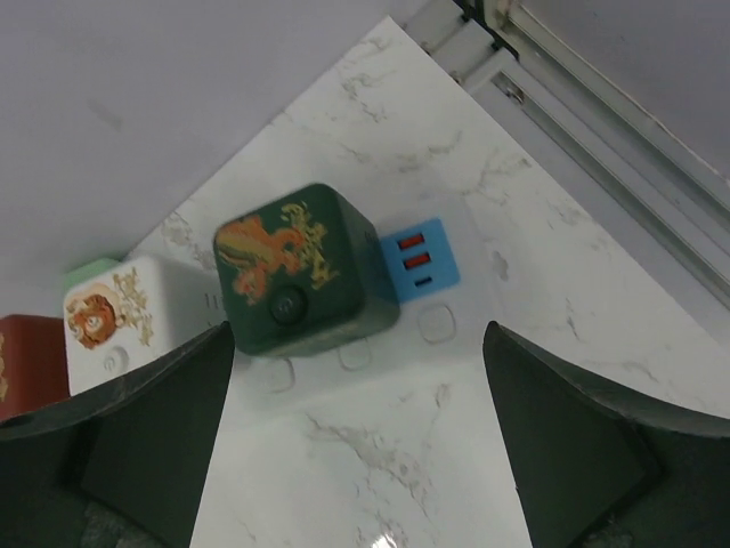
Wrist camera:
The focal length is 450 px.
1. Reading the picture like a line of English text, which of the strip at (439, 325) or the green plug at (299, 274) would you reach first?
the green plug
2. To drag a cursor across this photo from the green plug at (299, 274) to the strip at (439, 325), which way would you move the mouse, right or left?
right
